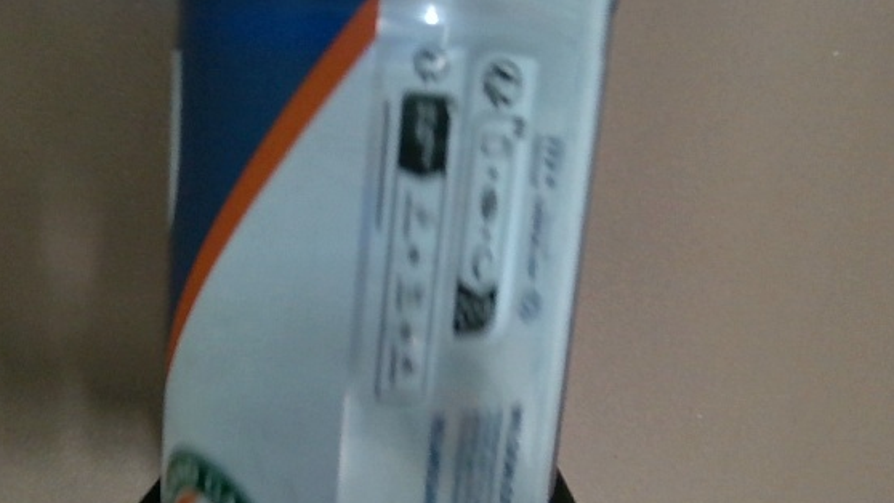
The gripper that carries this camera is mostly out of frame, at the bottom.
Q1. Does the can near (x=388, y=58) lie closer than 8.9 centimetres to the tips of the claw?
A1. no

